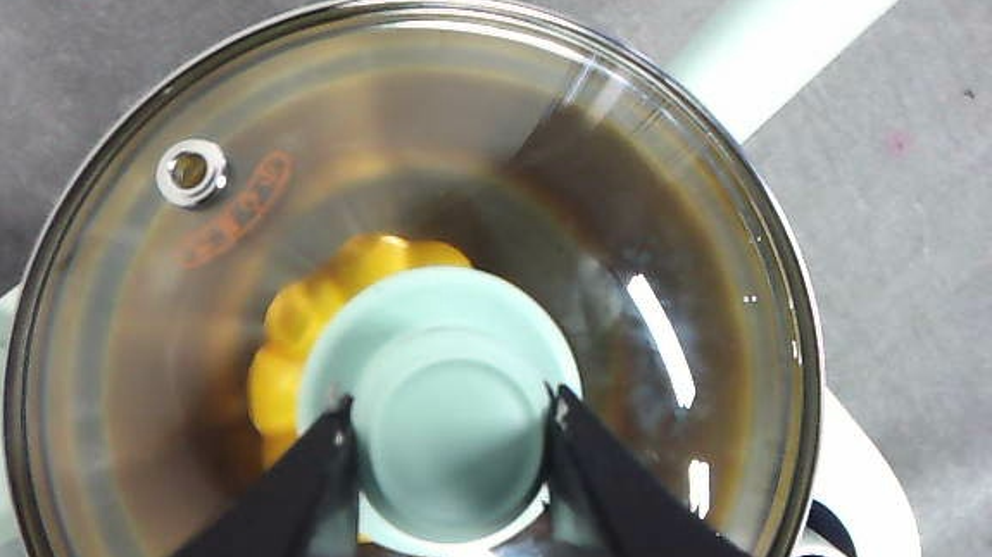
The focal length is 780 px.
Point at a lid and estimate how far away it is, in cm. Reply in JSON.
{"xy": [364, 138], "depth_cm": 16.0}
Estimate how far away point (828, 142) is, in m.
0.314
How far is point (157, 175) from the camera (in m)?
0.150
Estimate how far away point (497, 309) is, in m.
0.126
